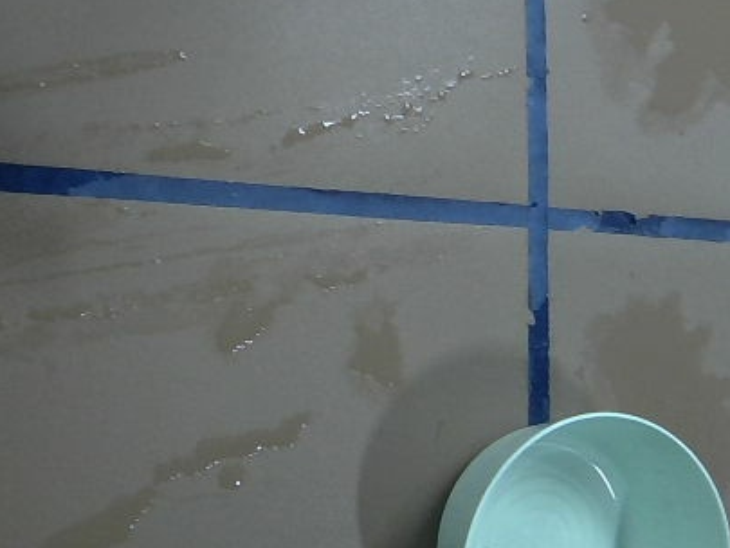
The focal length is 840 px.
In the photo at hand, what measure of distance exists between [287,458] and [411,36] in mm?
179

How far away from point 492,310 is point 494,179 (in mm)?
56

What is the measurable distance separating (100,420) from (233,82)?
0.136m

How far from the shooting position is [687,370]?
15.38 inches

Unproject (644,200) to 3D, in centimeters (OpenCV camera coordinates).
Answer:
(12.8, -3.4, 38.7)

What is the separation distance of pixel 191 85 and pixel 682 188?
23.0cm

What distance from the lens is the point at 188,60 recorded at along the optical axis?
31.5cm

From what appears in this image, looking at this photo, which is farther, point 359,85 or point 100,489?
point 359,85

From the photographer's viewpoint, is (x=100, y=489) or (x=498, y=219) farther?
(x=498, y=219)

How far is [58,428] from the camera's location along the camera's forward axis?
29.4 cm

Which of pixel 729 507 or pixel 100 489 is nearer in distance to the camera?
pixel 100 489

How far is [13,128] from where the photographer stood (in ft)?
0.958

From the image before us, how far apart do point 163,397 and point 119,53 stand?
5.05 inches

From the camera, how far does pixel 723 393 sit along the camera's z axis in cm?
39.7

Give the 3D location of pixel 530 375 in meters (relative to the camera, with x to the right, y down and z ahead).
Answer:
(0.071, 0.043, 0.362)

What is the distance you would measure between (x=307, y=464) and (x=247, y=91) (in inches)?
5.76

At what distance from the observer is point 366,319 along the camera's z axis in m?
0.337

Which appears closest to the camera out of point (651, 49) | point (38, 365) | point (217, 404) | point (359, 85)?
point (38, 365)

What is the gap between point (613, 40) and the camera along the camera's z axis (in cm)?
38.5

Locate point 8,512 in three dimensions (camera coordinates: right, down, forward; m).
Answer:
(-0.122, 0.082, 0.287)

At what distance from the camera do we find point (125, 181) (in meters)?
0.305

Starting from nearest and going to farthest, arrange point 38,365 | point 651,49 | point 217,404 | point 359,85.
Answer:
point 38,365 → point 217,404 → point 359,85 → point 651,49

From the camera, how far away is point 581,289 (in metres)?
0.373
